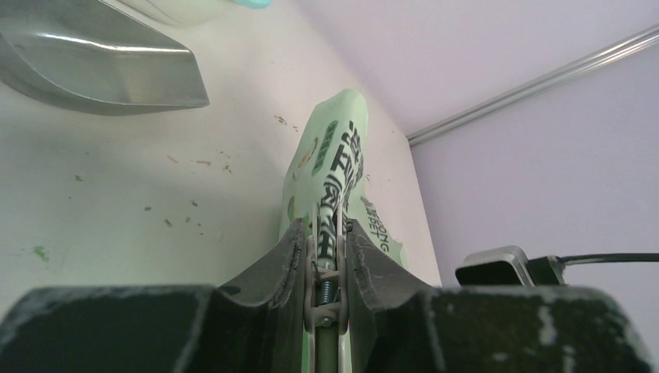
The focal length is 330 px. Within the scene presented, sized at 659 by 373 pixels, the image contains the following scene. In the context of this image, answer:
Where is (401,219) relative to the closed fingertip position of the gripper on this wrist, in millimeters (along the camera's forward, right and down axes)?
(521, 142, 46)

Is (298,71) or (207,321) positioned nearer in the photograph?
(207,321)

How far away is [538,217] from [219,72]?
27.82 inches

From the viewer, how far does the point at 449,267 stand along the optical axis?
2.610ft

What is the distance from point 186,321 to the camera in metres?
0.032

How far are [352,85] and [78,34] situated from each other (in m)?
0.536

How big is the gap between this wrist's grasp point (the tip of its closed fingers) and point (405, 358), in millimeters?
111

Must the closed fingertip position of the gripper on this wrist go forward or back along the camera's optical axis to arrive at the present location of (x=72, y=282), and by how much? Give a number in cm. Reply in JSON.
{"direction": "forward", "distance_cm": 3.7}

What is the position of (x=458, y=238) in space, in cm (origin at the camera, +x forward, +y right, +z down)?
(81.1, 30.9, 12.3)

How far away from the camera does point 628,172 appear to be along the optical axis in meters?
0.659

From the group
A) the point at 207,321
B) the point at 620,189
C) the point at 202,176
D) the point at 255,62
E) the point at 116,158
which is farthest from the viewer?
the point at 620,189

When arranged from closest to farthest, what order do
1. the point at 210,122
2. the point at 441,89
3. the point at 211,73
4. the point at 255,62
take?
the point at 210,122, the point at 211,73, the point at 255,62, the point at 441,89

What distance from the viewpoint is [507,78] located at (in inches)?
31.82

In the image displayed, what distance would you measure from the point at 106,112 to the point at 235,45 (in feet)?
0.693

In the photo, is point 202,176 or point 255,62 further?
point 255,62

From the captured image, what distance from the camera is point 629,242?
62.0 centimetres

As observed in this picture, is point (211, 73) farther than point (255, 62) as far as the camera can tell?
No

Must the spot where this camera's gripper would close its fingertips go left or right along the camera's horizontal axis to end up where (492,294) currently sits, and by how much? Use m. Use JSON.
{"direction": "right", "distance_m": 0.018}

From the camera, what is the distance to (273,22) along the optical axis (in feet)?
1.647

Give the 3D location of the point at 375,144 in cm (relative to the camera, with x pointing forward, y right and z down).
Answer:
(70.2, 9.4, -9.1)

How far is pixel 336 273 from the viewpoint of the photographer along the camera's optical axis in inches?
4.98

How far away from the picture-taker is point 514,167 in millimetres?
793

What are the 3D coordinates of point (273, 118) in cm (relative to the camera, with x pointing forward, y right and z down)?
(41.6, -7.1, -8.6)

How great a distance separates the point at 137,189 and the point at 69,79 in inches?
3.15

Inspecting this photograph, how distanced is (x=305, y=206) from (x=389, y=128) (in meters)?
0.706

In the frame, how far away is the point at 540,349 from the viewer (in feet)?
0.099

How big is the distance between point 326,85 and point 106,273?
466mm
